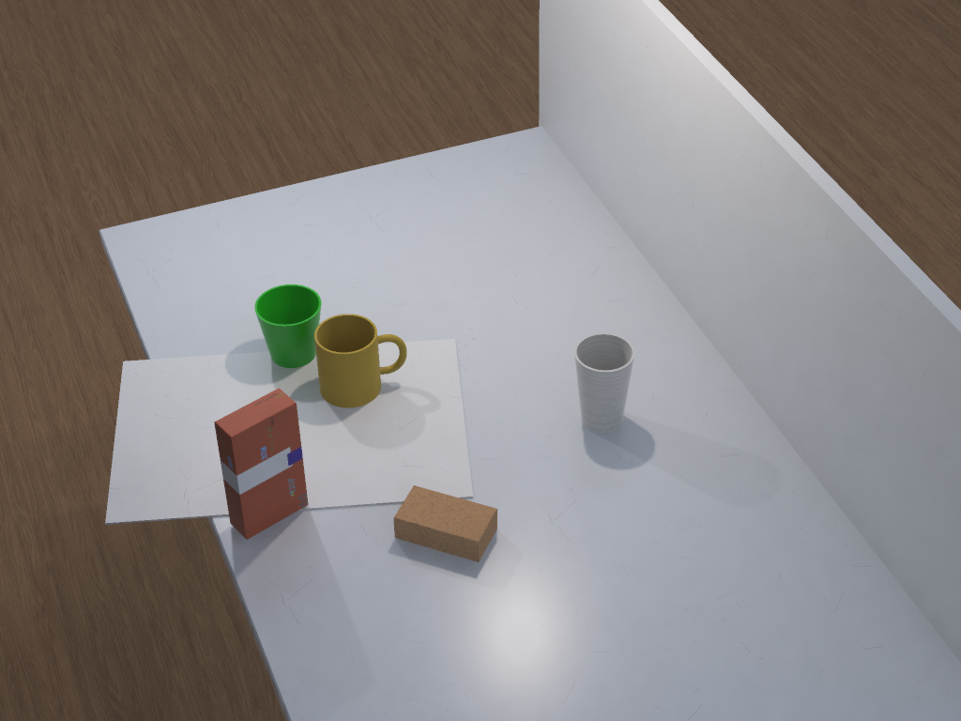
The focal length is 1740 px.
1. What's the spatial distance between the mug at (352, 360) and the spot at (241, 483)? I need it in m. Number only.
0.26
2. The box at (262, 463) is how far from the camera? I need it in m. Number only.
2.02
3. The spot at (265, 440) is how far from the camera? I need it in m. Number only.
2.00
